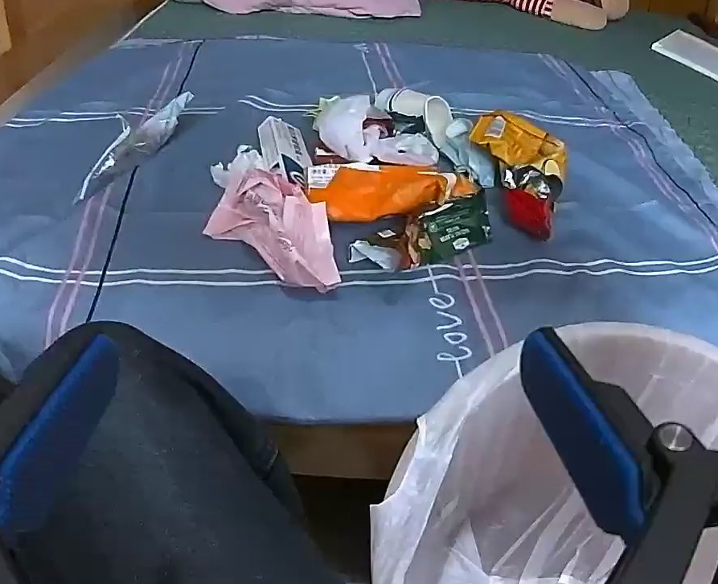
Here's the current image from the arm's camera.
Estimate the distance from the camera to pixel [142, 102]. [mm] Roughly is fine.
Answer:
604 millimetres
Estimate the distance from the camera to pixel [408, 561]. [mm] Roughly is fine.
Answer:
211 millimetres
Estimate the distance from the camera to pixel [269, 415]. [mm] Roughly is fine.
Answer:
337 millimetres
Estimate the distance from the camera to pixel [715, 6]. [mm] Roughly is fine.
Answer:
1310 millimetres
Estimate the distance from the camera to pixel [547, 200]. [mm] Roughly is fine.
Answer:
459 millimetres
